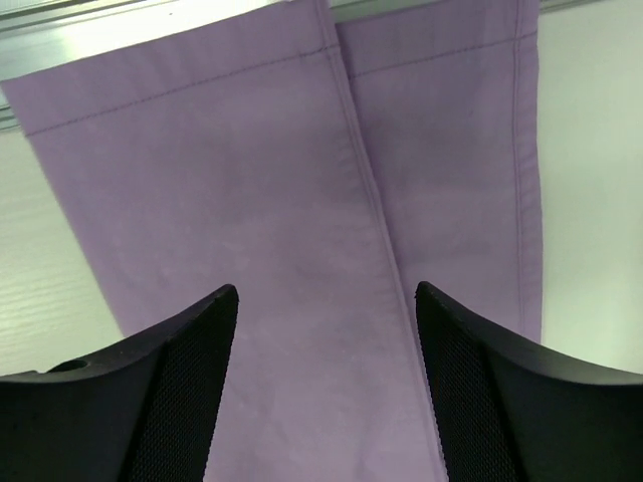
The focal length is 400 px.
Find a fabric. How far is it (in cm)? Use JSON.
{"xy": [215, 155], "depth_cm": 17.4}
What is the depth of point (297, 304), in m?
0.21
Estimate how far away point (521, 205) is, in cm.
19.9
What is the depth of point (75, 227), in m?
0.18
